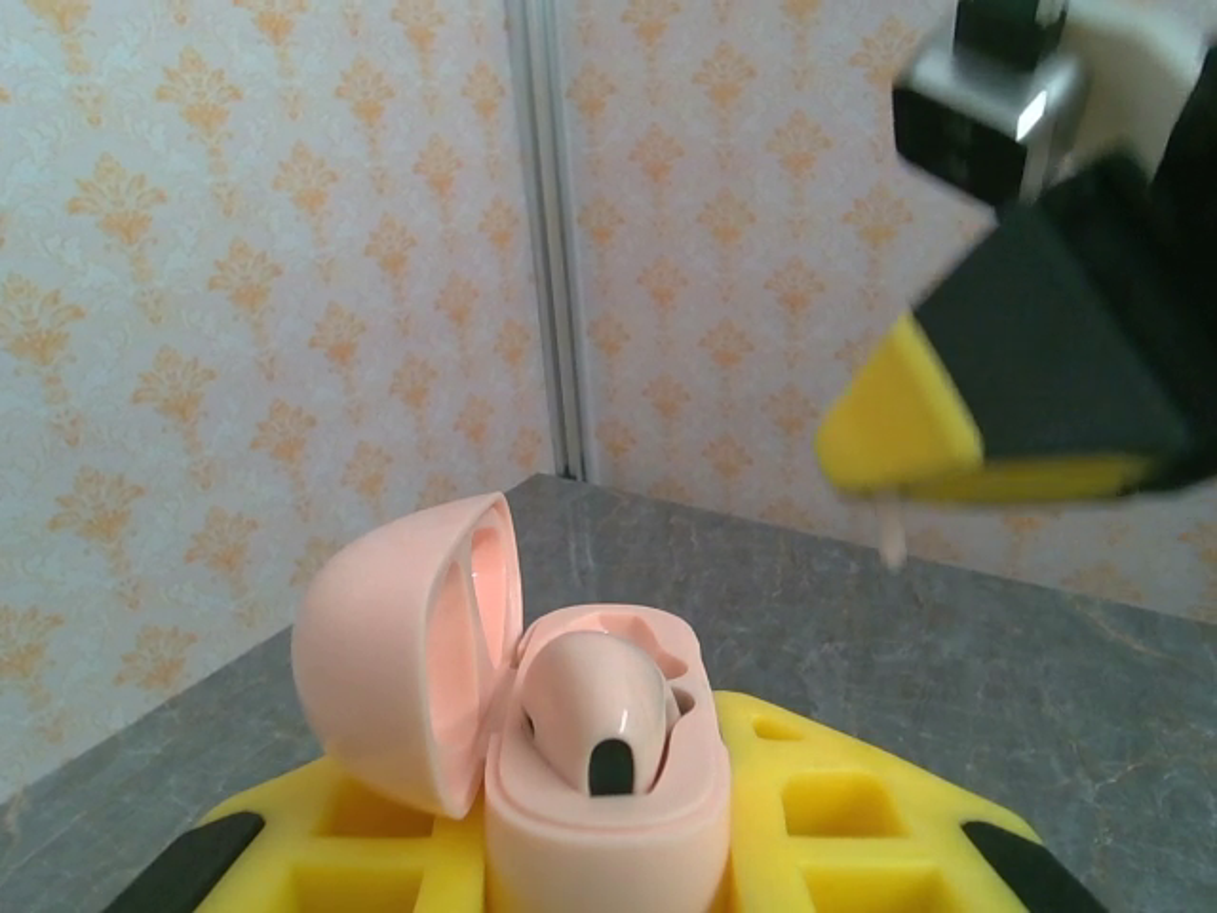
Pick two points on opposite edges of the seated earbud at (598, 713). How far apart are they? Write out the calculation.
Physical size ≈ 1.3 cm
Edge pixels: (526, 677), (664, 746)
Size in pixels = √((664 - 526)² + (746 - 677)²) = 154 px
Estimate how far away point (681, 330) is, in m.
0.780
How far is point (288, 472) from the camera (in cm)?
60.9
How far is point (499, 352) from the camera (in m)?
0.799
